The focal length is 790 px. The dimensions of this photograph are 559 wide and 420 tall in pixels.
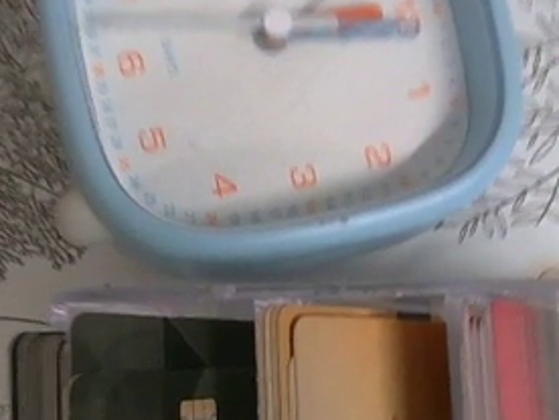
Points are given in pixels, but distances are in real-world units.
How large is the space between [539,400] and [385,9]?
0.083 meters

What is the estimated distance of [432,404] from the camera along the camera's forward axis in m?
0.135

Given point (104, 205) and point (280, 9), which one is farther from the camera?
point (280, 9)

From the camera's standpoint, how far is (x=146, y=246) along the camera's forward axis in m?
0.143

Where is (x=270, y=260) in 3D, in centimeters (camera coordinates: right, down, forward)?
(-0.2, 1.0, 14.8)

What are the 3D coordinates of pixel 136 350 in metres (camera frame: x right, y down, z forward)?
(-0.022, 0.021, 0.118)

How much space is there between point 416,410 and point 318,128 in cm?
6.0

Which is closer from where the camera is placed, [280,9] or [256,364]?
[256,364]

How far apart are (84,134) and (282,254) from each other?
43 mm

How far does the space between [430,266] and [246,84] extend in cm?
6.4

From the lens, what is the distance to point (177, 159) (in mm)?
157

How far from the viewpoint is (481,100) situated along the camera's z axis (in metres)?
0.163

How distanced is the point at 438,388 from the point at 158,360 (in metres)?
0.049

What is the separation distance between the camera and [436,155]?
164mm

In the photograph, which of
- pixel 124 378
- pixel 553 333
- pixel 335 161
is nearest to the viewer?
pixel 124 378

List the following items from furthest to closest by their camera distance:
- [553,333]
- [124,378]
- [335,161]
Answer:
[335,161] → [553,333] → [124,378]

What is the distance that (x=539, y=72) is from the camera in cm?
20.1

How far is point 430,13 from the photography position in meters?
0.169

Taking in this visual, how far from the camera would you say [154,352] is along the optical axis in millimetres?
119

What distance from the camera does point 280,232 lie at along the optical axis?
0.146 metres

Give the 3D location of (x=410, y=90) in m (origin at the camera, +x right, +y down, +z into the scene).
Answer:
(0.026, -0.024, 0.166)

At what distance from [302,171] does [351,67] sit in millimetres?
24
